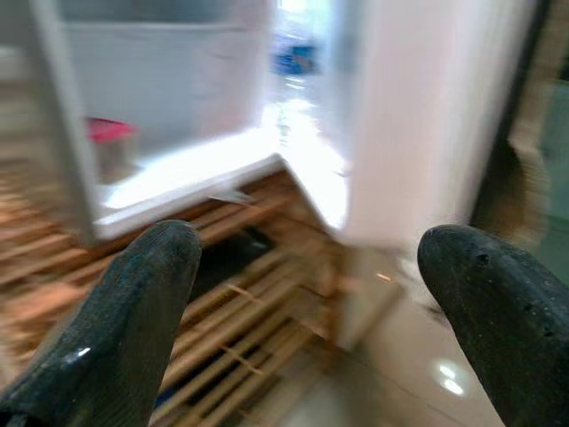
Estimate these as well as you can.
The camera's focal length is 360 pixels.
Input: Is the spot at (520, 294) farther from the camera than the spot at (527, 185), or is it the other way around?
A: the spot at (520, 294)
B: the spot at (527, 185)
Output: B
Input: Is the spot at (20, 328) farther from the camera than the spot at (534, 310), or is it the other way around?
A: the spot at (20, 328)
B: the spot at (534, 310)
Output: A
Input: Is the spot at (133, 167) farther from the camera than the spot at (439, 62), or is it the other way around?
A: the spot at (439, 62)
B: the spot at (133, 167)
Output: B
